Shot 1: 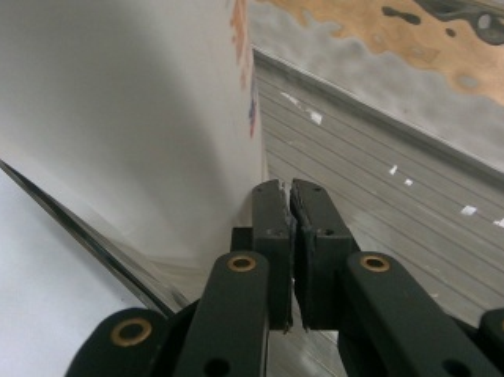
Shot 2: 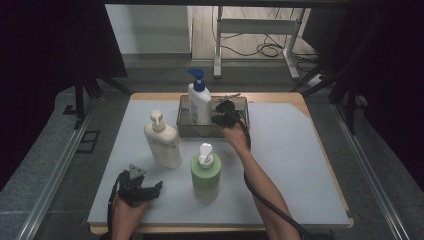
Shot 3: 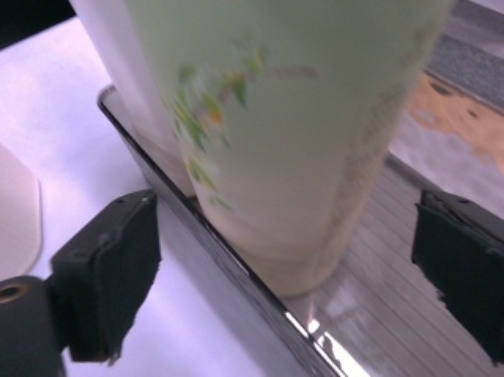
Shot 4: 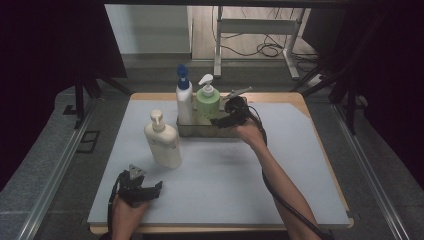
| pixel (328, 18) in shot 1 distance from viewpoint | 17.5 centimeters |
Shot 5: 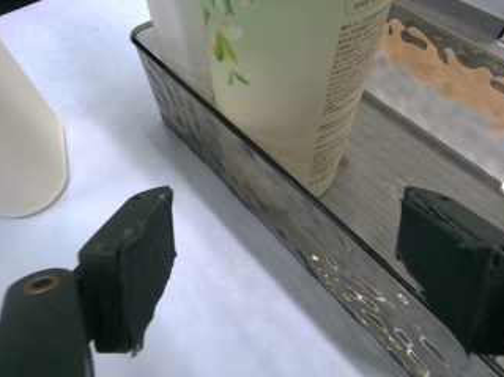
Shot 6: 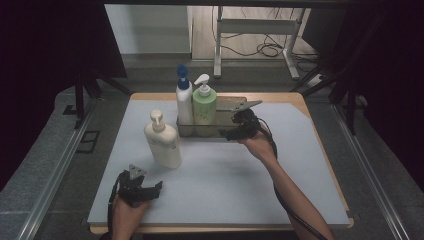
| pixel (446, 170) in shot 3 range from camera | 22.2 centimeters |
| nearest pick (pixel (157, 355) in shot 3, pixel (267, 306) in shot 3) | Pixel (267, 306) in shot 3 |
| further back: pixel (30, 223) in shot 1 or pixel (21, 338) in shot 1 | Pixel (30, 223) in shot 1 |
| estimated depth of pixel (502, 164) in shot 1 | 16.9 centimeters |
